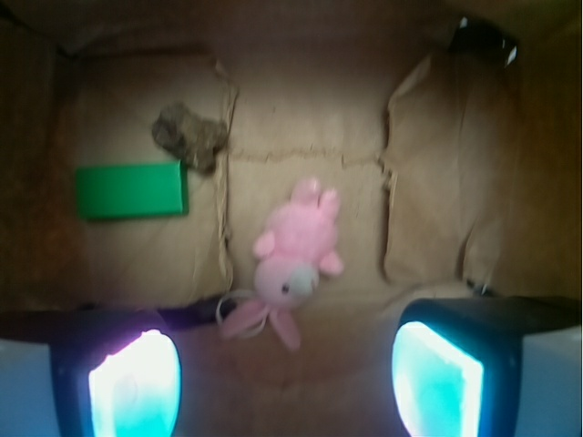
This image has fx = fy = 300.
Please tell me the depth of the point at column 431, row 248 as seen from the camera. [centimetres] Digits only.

20.1

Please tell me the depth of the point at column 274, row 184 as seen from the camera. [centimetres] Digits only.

19.7

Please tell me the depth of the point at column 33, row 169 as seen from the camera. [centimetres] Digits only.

15.5

